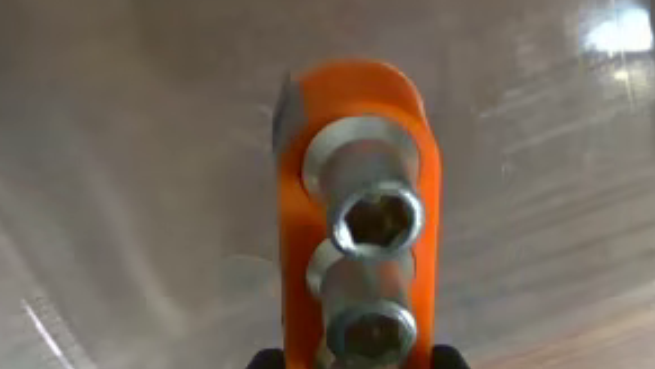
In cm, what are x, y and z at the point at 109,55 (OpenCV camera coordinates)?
(-5.2, -3.1, 17.5)

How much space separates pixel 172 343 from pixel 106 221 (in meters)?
0.042

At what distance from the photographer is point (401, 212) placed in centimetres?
7.1

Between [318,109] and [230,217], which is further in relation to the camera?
[230,217]

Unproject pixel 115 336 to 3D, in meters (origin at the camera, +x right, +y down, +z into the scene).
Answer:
(-0.059, 0.042, 0.211)

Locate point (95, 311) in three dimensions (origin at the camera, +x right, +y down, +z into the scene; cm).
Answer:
(-6.3, 3.4, 20.6)

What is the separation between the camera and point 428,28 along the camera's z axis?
175 mm

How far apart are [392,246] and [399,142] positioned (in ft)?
0.033

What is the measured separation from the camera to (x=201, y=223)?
196mm

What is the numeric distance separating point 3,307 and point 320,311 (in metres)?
0.153

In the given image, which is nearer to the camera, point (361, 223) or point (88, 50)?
point (361, 223)

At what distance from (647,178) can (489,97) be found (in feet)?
0.172

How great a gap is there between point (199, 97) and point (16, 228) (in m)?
0.060

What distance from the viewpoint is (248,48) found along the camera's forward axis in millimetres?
175

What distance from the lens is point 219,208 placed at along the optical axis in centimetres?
19.4

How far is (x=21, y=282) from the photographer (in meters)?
0.201

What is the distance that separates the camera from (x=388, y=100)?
0.072m

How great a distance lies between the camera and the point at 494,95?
0.184 m

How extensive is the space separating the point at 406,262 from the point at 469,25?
0.370 feet

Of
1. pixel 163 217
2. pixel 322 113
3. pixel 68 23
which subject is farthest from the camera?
pixel 163 217

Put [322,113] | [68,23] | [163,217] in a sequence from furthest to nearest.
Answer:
[163,217] > [68,23] > [322,113]

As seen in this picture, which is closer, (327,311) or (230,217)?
(327,311)

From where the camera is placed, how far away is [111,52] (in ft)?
0.573
